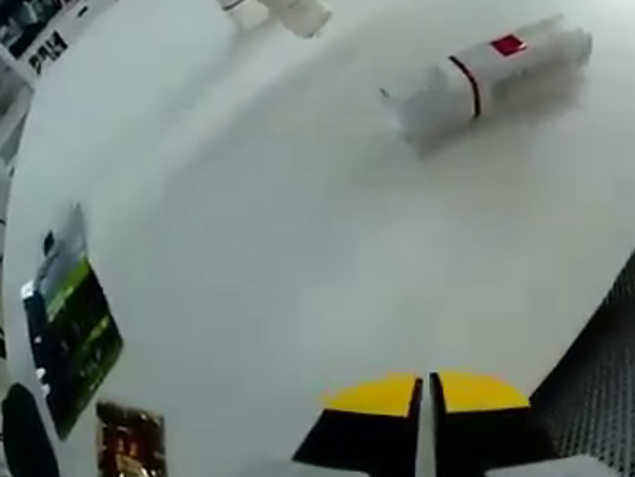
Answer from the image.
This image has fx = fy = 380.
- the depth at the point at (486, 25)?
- Approximately 20.3 cm.
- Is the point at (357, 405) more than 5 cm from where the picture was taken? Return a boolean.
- True
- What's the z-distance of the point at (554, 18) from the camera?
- Approximately 14.9 cm.
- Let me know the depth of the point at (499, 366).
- Approximately 12.4 cm.
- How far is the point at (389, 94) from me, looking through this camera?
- Approximately 17.0 cm.
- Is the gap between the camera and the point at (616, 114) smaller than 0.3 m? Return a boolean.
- True
